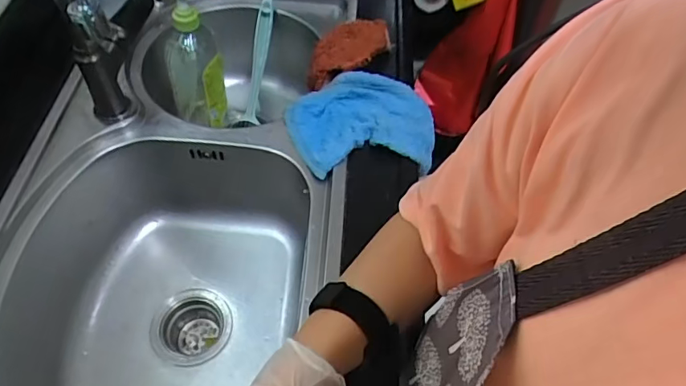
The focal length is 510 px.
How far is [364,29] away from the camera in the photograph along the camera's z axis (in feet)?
2.58

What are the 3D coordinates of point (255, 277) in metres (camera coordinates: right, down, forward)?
(-0.130, 0.124, 0.758)

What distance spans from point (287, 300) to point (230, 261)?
106 millimetres

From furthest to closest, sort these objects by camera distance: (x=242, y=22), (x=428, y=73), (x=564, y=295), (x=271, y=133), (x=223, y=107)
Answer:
(x=428, y=73)
(x=242, y=22)
(x=223, y=107)
(x=271, y=133)
(x=564, y=295)

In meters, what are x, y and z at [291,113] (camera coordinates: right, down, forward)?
(-0.070, -0.108, 0.702)

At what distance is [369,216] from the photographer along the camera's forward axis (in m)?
0.63

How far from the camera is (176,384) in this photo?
2.213 feet

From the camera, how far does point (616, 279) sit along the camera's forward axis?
215 mm

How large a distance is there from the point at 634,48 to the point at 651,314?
4.51 inches

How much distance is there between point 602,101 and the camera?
23.9cm

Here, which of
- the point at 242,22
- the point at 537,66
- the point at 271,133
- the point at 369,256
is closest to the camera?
the point at 537,66

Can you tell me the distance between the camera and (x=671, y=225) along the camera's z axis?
0.20 m

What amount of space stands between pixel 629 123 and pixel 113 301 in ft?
2.28

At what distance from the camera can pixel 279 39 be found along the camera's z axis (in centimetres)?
95.6

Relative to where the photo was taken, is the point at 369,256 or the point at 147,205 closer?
the point at 369,256

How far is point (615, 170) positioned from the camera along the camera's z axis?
0.23 meters

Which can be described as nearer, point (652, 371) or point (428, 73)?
point (652, 371)

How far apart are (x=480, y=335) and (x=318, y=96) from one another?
0.49 metres

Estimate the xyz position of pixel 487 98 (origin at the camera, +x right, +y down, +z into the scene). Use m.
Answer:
(0.357, -0.234, 1.270)

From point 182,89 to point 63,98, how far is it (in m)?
0.22

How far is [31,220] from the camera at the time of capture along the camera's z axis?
62.7 centimetres

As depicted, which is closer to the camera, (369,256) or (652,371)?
(652,371)

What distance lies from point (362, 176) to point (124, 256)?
1.236ft
